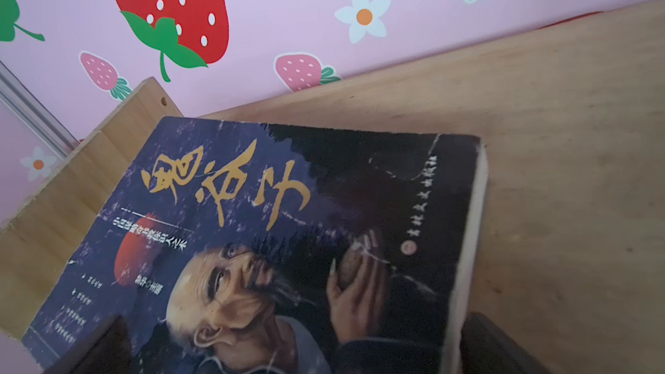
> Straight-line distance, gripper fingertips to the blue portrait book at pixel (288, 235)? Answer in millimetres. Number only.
68
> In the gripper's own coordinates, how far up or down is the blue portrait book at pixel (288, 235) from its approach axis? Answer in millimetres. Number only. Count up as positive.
-21
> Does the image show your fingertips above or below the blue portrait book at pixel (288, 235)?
below
